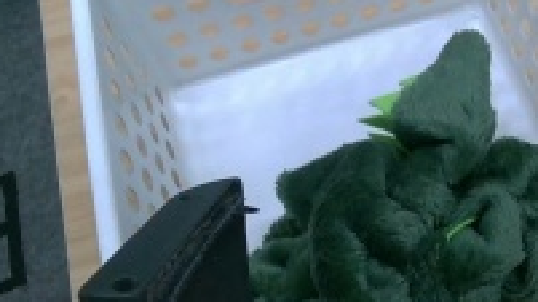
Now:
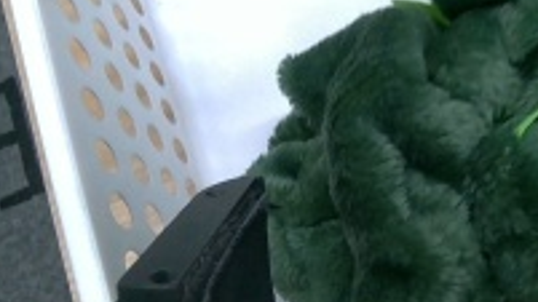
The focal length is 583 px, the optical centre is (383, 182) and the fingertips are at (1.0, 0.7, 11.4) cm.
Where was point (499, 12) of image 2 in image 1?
[441, 149]
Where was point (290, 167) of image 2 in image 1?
[280, 257]
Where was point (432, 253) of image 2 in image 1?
out of view
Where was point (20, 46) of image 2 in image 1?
[84, 153]
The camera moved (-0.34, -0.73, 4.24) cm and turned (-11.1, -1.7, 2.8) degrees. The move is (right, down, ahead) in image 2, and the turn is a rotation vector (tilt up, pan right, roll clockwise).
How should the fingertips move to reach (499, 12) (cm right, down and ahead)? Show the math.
Same point in image 1: (441, 149)
Lens distortion: small
With the camera's turn undone = (441, 149) rotated by (11.1, 1.7, -2.8) degrees = (456, 29)
Shift in x = 456 - 499 = -43 px
Pixels from centre = 456 - 383 = 73 px
Depth = (focal length * move right - pixels from centre * move ahead) / shift = (583 * (-0.34) - 73 * 4.24) / (-43) = (-198.22 - 309.52) / (-43) = -507.74 / (-43) = 11.8 cm
Right of the camera = (x - centre x) * depth / focal length = (499 - 383) * 11.8 / 583 = 2.3 cm
Down from the camera = (y - centre y) * depth / focal length = (12 - 182) * 11.8 / 583 = -3.4 cm
Offset = (right, down, depth) - fingertips = (2.3, -3.4, 11.8) - (1.0, 0.7, 11.4) = (1.3, -4.1, 0.4) cm
Would the fingertips close on that exact spot? no
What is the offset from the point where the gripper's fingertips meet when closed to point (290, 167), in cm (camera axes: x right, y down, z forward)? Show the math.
Same point in image 1: (280, 257)
Lens distortion: small
With the camera's turn undone = (280, 257) rotated by (11.1, 1.7, -2.8) degrees = (299, 148)
Shift in y = 148 - 167 = -19 px
Pixels from centre = 148 - 182 = -34 px
Depth = (focal length * move down - pixels from centre * move ahead) / shift = (583 * (-0.73) - (-34) * 4.24) / (-19) = (-425.59 - (-144.16)) / (-19) = -281.43 / (-19) = 14.8 cm
Right of the camera = (x - centre x) * depth / focal length = (290 - 383) * 14.8 / 583 = -2.4 cm
Down from the camera = (y - centre y) * depth / focal length = (167 - 182) * 14.8 / 583 = -0.4 cm
Offset = (right, down, depth) - fingertips = (-2.4, -0.4, 14.8) - (1.0, 0.7, 11.4) = (-3.4, -1.1, 3.4) cm
Would the fingertips close on that exact spot? no
